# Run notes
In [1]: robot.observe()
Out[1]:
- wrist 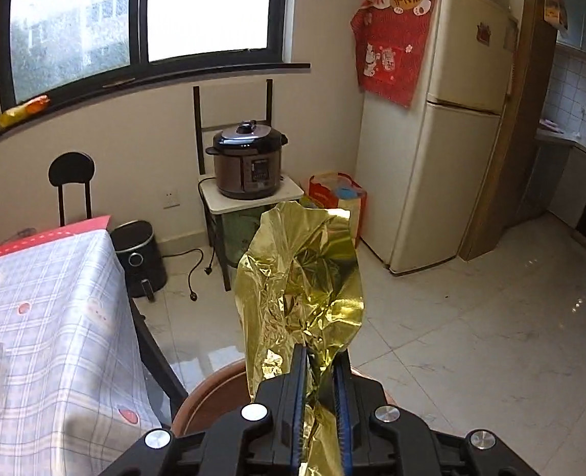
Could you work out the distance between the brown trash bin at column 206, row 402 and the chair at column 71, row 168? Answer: 979 mm
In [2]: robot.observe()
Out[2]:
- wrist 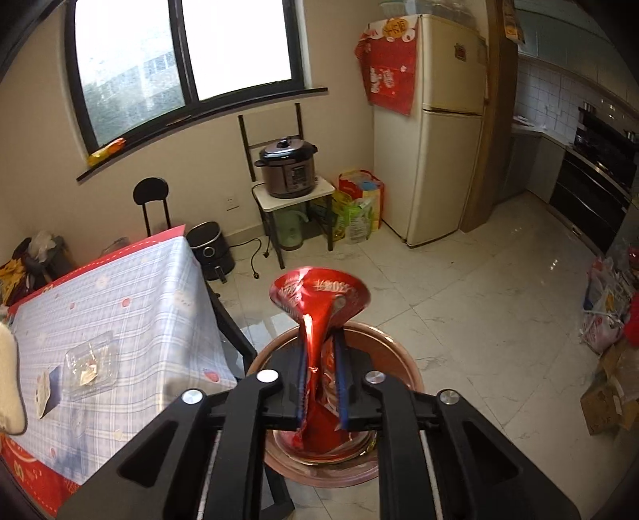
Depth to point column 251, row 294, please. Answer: 1324 mm
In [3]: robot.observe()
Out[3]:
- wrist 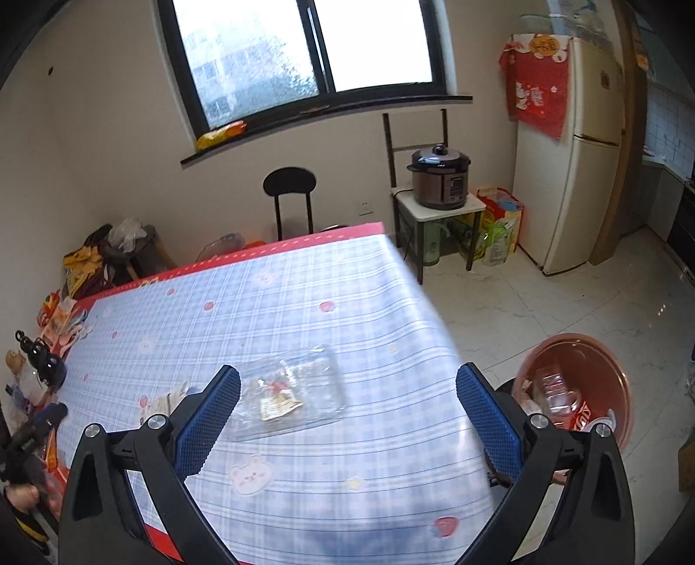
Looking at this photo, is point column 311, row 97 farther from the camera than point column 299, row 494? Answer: yes
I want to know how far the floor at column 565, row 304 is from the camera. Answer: 1104 mm
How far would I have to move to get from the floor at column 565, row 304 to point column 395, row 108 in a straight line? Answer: 1380 mm
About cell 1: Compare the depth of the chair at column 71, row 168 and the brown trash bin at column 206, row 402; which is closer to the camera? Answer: the brown trash bin
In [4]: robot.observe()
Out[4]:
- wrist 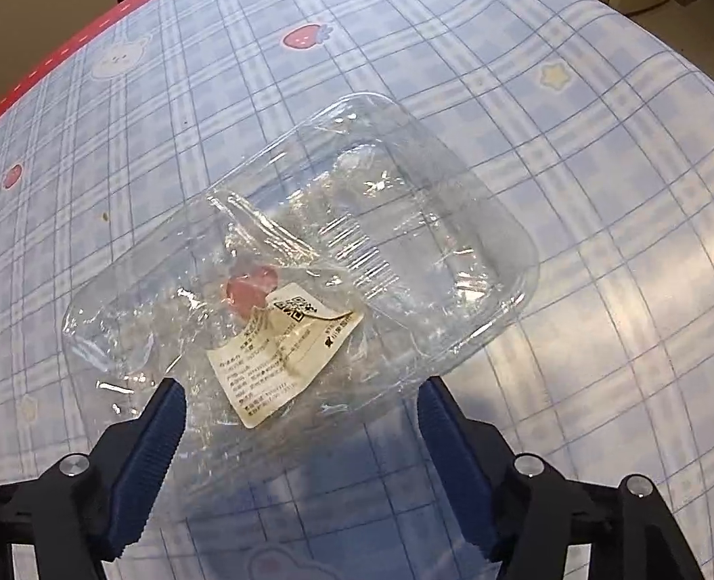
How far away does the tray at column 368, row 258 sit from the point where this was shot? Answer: 160 mm
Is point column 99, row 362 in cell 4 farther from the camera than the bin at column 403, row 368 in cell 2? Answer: no
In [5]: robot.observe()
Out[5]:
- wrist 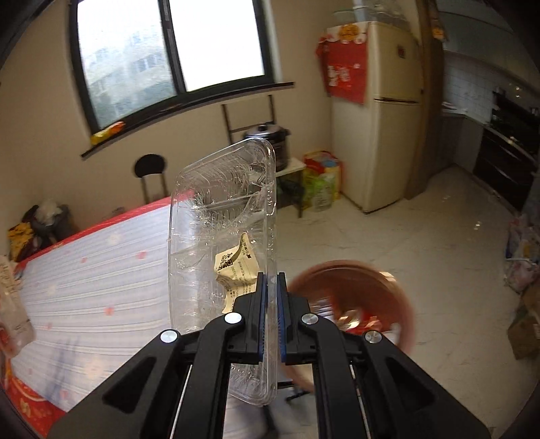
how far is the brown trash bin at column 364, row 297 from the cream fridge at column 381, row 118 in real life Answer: 1060 mm
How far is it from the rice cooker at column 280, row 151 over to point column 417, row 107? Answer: 1048 mm
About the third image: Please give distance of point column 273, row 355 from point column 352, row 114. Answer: 1186 mm
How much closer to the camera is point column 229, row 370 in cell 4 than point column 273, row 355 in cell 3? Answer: 247 mm
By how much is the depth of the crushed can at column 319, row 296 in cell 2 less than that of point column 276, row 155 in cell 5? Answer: 1030 mm
